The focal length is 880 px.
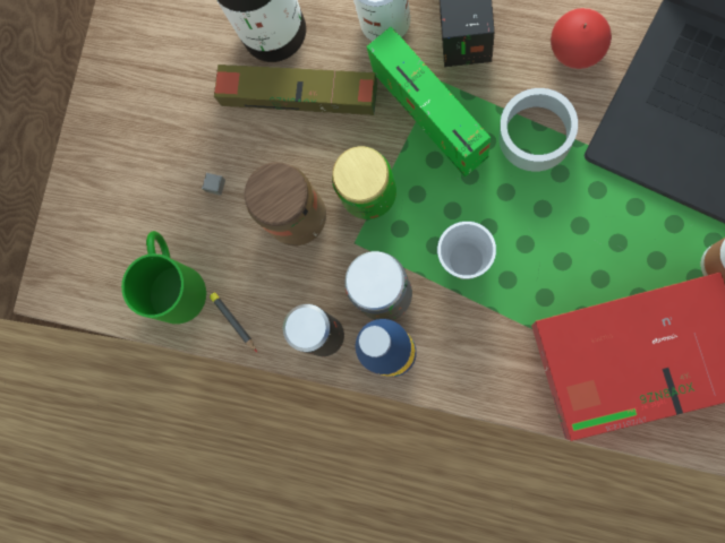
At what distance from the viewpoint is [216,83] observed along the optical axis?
3.693 ft

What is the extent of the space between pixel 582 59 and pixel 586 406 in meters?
0.415

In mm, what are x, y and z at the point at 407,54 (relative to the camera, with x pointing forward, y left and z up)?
(1047, -53, 258)

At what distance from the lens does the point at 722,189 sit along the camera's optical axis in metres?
1.063

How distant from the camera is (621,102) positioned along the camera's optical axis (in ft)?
3.579

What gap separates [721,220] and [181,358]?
125.9cm

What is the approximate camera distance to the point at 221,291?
3.695ft

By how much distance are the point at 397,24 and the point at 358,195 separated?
0.237 metres

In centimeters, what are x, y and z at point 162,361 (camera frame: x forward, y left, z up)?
(197.1, 45.3, -20.4)

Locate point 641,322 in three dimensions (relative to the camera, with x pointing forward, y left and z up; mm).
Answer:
(1001, -315, -58)

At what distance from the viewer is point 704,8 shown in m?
1.085

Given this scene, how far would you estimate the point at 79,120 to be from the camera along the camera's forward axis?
46.52 inches

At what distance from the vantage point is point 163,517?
1.922 m

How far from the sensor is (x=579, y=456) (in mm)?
1845

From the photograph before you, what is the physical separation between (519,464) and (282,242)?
3.175ft

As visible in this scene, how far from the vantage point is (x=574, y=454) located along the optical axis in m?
1.847

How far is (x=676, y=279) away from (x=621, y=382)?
160 millimetres
